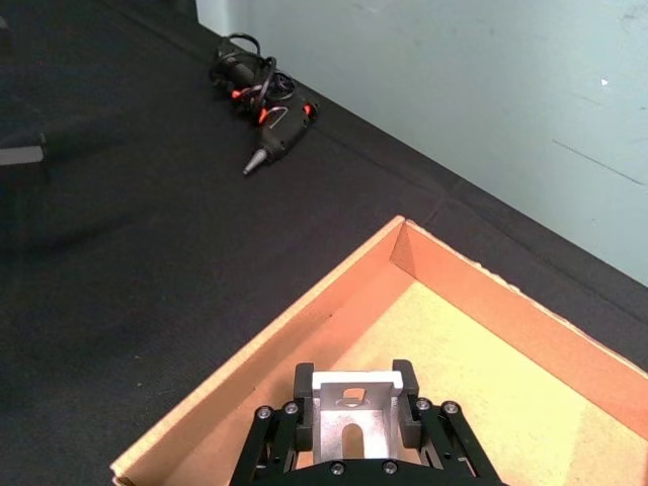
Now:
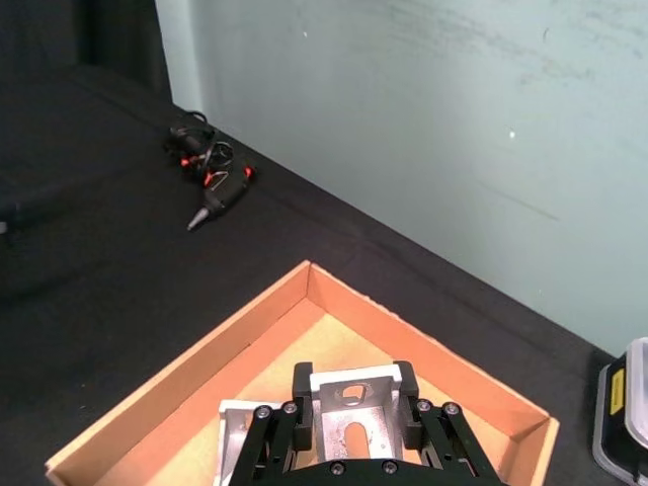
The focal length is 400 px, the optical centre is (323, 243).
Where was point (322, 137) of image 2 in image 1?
[367, 81]
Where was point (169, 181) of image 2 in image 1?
[215, 117]
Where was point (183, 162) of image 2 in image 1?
[235, 94]
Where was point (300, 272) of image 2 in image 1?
[392, 231]
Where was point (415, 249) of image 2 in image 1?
[505, 209]
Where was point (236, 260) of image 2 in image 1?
[302, 213]
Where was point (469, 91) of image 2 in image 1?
[557, 27]
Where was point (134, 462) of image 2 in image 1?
[207, 457]
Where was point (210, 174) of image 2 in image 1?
[265, 110]
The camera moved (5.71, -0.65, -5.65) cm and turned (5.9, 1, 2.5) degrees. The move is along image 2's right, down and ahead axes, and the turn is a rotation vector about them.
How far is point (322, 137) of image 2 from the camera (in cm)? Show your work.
Same point in image 1: (367, 81)
Lens distortion: small
Without the rotation = (367, 81) rotated by (-5.9, -1, -2.5) degrees = (353, 126)
Parallax in x = 353 - 322 = 31 px
Pixels from centre = 353 - 323 = 30 px
Depth = (focal length · move right - pixels from centre · move ahead) / parallax = (400 · 5.71 - 30 · (-5.65)) / 31 = (2284 - (-169.5)) / 31 = 2453.5 / 31 = 79.1 cm
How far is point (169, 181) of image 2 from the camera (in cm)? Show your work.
Same point in image 1: (215, 117)
Lens distortion: small
Without the rotation = (215, 117) rotated by (-5.9, -1, -2.5) degrees = (206, 165)
Parallax in x = 206 - 169 = 37 px
Pixels from centre = 206 - 323 = -117 px
Depth = (focal length · move right - pixels from centre · move ahead) / parallax = (400 · 5.71 - (-117) · (-5.65)) / 37 = (2284 - 661.05) / 37 = 1622.95 / 37 = 43.9 cm
